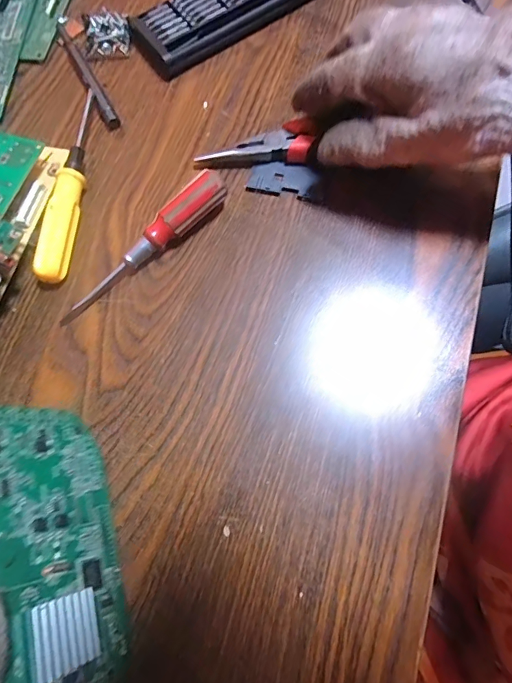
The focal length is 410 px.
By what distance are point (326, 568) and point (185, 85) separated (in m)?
0.361

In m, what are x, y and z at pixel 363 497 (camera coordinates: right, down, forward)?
(0.062, 0.089, 0.235)

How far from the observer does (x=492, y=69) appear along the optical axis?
201mm

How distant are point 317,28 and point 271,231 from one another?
0.199 m

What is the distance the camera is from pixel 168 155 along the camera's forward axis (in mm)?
311

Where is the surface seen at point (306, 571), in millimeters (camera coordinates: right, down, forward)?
(28, 126, 225)

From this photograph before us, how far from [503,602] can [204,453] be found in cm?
21.9

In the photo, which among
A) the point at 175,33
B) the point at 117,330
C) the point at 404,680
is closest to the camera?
the point at 404,680

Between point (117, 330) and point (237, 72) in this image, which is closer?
point (117, 330)

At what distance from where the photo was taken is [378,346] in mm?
262

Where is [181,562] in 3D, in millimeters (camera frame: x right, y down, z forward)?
(-42, 123, 229)

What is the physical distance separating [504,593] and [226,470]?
20.1 centimetres

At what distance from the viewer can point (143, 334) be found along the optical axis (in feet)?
0.882

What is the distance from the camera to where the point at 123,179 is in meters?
0.305

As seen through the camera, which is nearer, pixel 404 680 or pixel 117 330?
pixel 404 680

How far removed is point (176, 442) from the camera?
0.812 feet

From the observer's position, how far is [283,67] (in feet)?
1.090

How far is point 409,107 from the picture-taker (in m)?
0.227

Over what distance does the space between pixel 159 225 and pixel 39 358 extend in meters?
0.116

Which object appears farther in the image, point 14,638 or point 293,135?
point 293,135

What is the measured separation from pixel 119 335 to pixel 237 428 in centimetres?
9.9

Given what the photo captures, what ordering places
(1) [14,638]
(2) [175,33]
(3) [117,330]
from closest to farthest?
1. (1) [14,638]
2. (3) [117,330]
3. (2) [175,33]

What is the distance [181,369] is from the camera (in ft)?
0.855
